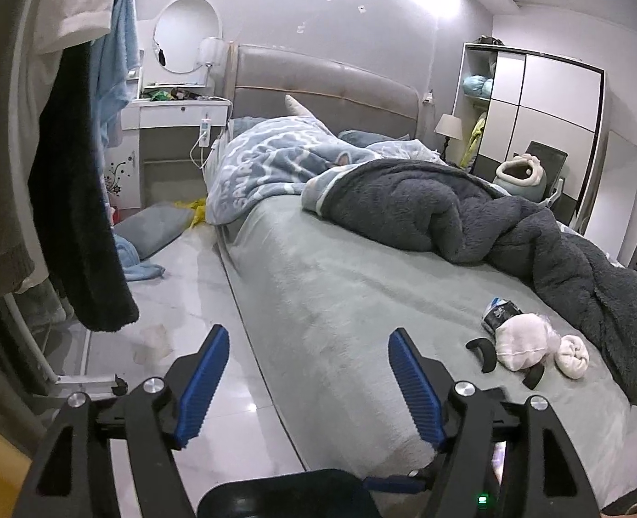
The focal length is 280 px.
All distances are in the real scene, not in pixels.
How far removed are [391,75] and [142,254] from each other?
2.17m

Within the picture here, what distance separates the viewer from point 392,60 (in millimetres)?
1810

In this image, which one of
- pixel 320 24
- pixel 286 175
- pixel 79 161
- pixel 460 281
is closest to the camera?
pixel 79 161

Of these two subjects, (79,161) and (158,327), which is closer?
(79,161)

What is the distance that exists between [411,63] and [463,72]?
0.75m

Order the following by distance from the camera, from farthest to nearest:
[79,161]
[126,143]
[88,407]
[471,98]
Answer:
[471,98] > [126,143] > [79,161] > [88,407]

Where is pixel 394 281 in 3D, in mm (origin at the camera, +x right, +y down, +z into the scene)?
(117, 35, 424)

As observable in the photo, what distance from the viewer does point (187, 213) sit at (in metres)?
1.37

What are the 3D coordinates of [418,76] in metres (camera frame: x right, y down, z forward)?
(0.889, -1.577, 1.972)

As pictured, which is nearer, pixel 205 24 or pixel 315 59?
pixel 205 24

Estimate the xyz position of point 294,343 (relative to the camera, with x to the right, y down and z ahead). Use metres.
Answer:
(-0.039, 0.138, 0.448)

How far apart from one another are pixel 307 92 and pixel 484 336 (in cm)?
169.1

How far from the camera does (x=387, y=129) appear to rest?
6.294 ft

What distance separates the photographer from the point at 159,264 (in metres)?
1.07

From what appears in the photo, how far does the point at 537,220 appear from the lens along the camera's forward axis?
45.1cm

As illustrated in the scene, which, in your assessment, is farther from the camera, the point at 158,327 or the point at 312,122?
the point at 312,122

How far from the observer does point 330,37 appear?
1546mm

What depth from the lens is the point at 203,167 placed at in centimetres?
135.1

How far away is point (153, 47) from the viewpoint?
42.96 inches

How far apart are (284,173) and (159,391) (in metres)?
0.73

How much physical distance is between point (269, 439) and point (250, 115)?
155.5cm

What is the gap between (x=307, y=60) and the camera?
1497 mm

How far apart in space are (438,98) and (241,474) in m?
2.91
